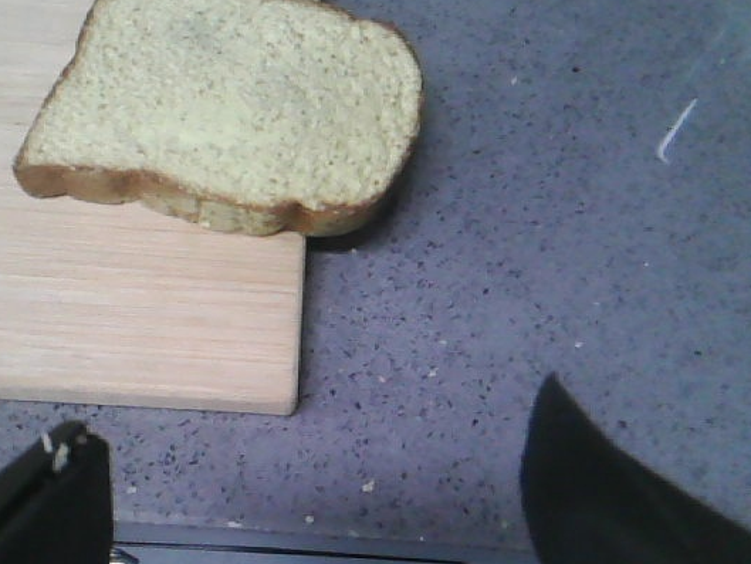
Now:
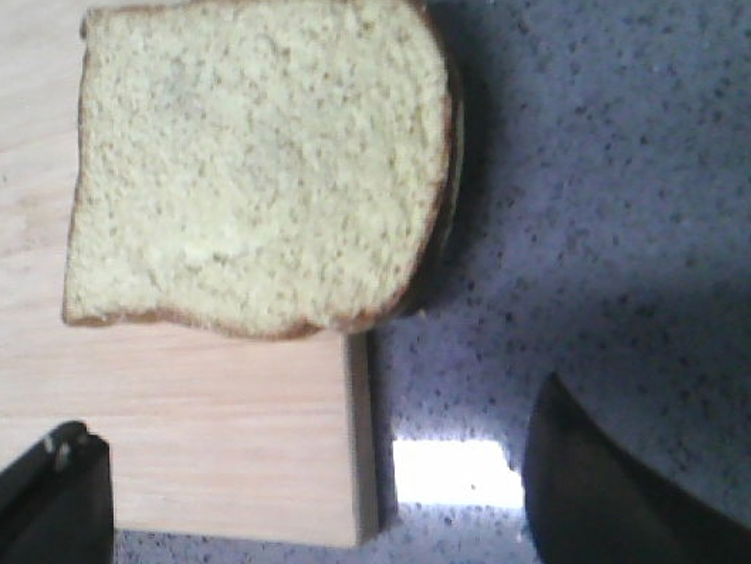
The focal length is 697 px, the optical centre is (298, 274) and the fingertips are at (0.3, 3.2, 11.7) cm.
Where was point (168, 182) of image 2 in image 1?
[173, 85]
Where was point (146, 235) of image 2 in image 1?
[140, 116]
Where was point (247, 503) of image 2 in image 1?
[177, 362]
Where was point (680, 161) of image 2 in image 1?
[536, 193]
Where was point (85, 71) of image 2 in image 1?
out of view
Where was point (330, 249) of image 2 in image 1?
[322, 159]
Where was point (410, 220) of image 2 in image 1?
[389, 155]
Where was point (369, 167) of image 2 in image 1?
[361, 116]
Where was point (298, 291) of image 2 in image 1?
[290, 181]
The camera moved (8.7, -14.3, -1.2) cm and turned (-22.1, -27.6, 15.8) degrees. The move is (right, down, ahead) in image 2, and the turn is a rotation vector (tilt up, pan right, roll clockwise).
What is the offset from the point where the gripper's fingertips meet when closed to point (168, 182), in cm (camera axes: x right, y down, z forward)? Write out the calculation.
Match in image 1: (173, 85)
Lens distortion: small
Corrected for the turn = (173, 85) rotated by (22.1, 27.6, -15.8) degrees = (423, -260)
Disparity in y = -260 − 182 = -442 px
Pixels from centre = -260 − 274 = -534 px
Depth = (focal length × move down − pixels from centre × move ahead) / disparity = (697 × (-14.3) − (-534) × (-1.2)) / (-442) = (-9967.1 − 640.8) / (-442) = -10607.9 / (-442) = 24.0 cm
Right of the camera = (x − centre x) × depth / focal length = (168 − 298) × 24.0 / 697 = -4.5 cm
Down from the camera = (y − centre y) × depth / focal length = (182 − 274) × 24.0 / 697 = -3.2 cm
From the fingertips = (right, down, depth) − fingertips = (-4.5, -3.2, 24.0) − (0.3, 3.2, 11.7) = (-4.8, -6.4, 12.3) cm
Would the fingertips close on that exact spot? no
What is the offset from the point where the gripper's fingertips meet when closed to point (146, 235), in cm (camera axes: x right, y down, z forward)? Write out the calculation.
Match in image 1: (140, 116)
Lens distortion: small
Corrected for the turn = (140, 116) rotated by (22.1, 27.6, -15.8) degrees = (398, -199)
Disparity in y = -199 − 235 = -434 px
Pixels from centre = -199 − 274 = -473 px
Depth = (focal length × move down − pixels from centre × move ahead) / disparity = (697 × (-14.3) − (-473) × (-1.2)) / (-434) = (-9967.1 − 567.6) / (-434) = -10534.7 / (-434) = 24.3 cm
Right of the camera = (x − centre x) × depth / focal length = (146 − 298) × 24.3 / 697 = -5.3 cm
Down from the camera = (y − centre y) × depth / focal length = (235 − 274) × 24.3 / 697 = -1.4 cm
From the fingertips = (right, down, depth) − fingertips = (-5.3, -1.4, 24.3) − (0.3, 3.2, 11.7) = (-5.6, -4.6, 12.6) cm
Would the fingertips close on that exact spot? no
